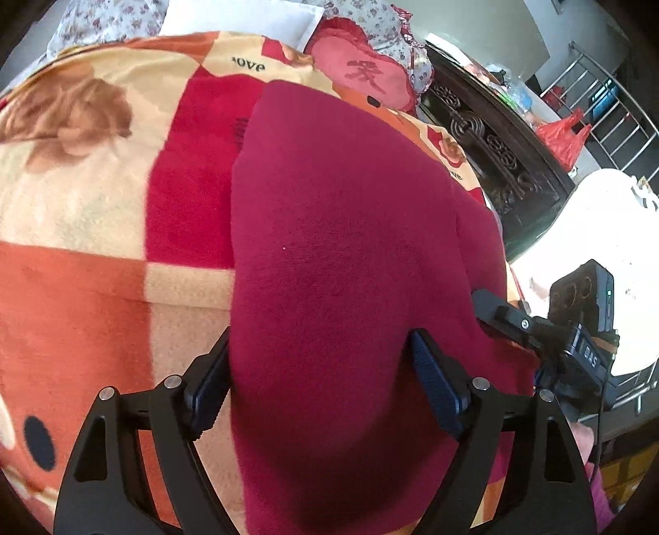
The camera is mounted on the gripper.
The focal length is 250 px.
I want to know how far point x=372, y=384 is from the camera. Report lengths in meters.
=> I'd estimate 0.095m.
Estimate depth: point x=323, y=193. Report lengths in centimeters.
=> About 10.7cm from the camera.
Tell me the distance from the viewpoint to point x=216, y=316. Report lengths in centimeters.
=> Somewhere near 11.6cm.
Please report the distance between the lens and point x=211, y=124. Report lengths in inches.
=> Its depth is about 8.2in.
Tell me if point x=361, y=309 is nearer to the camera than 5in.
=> Yes
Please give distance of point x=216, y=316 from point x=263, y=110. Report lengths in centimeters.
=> About 11.1cm apart.
